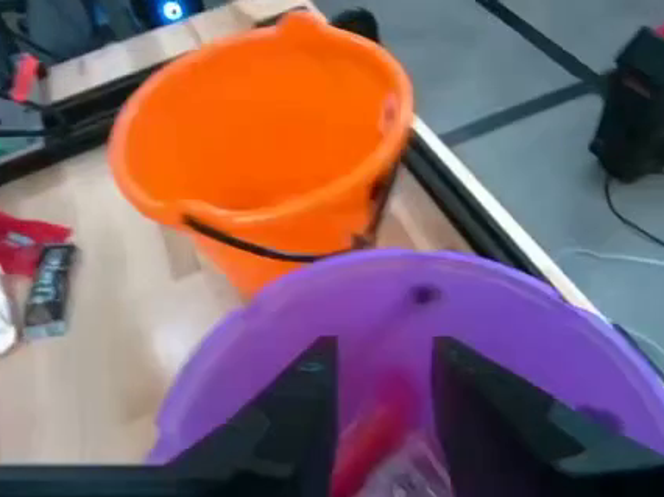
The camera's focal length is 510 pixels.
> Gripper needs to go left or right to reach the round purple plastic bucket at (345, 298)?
left
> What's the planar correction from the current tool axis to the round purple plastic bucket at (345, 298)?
left by 1.2 cm, down by 3.1 cm
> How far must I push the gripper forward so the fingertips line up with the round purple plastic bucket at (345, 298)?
11.0 cm
